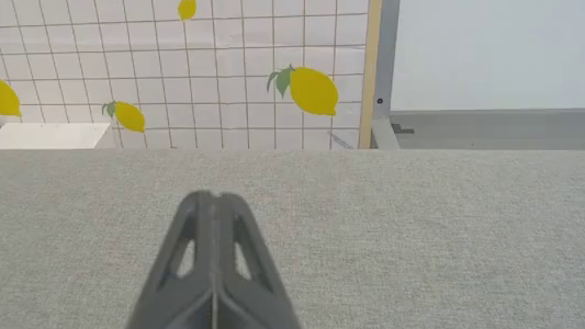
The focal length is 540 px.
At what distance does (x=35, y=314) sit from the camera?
0.274 metres

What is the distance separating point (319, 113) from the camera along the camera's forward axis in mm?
949

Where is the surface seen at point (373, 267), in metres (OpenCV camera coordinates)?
(0.044, 0.057, 0.313)

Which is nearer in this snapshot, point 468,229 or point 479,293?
point 479,293

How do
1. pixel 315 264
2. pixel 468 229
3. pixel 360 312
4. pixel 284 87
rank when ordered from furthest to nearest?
pixel 284 87
pixel 468 229
pixel 315 264
pixel 360 312

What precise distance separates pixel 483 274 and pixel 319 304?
91 mm

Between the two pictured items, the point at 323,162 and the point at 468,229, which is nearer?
the point at 468,229

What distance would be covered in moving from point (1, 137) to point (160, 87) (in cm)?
32.1

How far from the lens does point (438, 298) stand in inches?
11.58

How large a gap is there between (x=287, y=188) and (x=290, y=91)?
1.820 ft

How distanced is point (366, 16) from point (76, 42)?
1.585ft

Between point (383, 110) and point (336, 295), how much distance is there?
2.722 ft

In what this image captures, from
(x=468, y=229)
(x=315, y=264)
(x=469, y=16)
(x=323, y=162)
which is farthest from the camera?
(x=469, y=16)

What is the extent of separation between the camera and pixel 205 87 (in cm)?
93.0

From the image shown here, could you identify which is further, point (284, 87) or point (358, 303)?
point (284, 87)

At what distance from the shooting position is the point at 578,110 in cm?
113.6

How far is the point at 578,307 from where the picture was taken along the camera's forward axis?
292 millimetres

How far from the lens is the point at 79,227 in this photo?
0.343 m

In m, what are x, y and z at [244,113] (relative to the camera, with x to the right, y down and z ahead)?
(-0.083, -0.090, 0.953)

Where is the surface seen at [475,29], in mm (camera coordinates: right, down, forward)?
(330, -248, 1057)

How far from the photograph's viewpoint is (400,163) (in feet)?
1.402

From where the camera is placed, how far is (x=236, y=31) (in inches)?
34.56

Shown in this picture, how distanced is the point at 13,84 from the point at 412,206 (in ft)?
2.723
